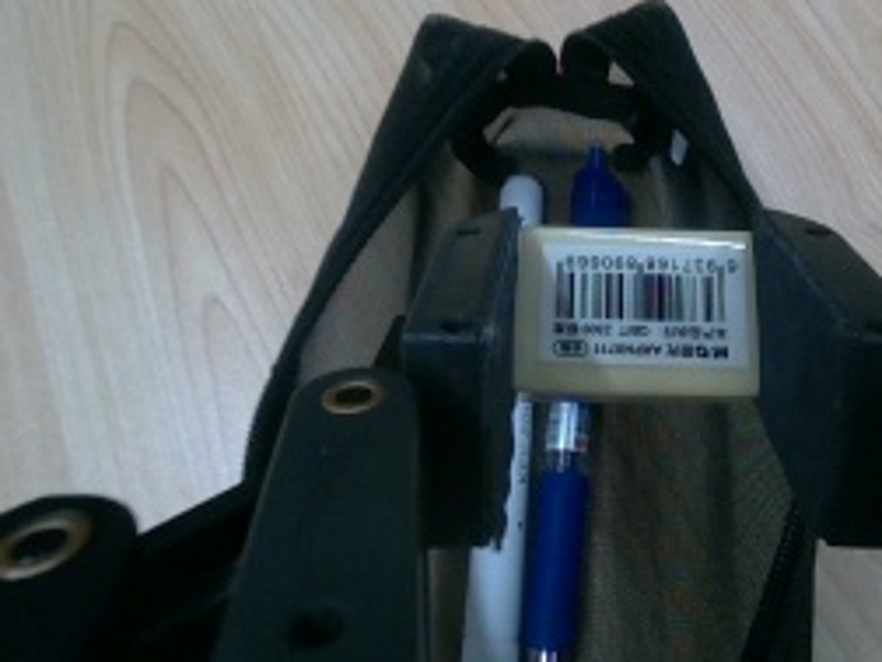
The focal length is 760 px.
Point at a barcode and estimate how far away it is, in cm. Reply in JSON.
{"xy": [600, 295], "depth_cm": 10.4}
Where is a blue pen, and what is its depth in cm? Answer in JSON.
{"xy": [600, 197], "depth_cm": 22.3}
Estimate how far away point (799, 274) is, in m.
0.09
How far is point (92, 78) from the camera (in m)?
0.25
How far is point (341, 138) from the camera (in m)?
0.24
